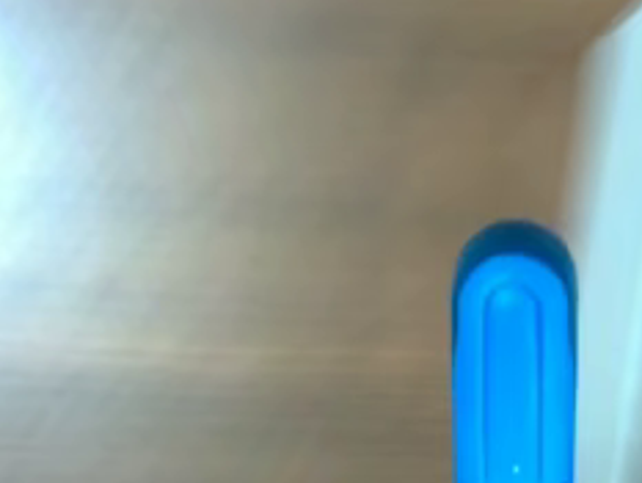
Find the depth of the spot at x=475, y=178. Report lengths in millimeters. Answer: 268 millimeters
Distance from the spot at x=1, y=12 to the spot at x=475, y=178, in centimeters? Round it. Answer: 14 centimeters
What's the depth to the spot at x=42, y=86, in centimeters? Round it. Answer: 28 centimeters
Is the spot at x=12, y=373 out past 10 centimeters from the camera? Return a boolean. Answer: true
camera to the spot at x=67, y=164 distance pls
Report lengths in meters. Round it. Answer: 0.28 meters
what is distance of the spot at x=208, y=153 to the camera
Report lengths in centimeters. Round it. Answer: 27 centimeters
